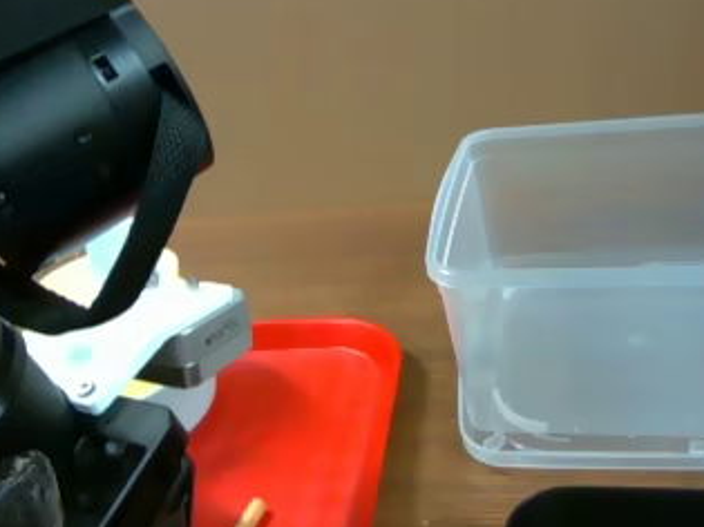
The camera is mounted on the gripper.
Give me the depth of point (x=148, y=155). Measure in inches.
Point (x=148, y=155) sits about 7.0 inches away.
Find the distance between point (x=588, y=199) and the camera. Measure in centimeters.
I'd estimate 45.4 centimeters.
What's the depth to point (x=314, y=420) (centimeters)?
Estimated at 39.5 centimeters.
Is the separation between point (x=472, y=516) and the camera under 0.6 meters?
yes
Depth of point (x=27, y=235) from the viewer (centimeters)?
Roughly 16.7 centimeters.
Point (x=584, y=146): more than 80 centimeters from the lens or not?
no
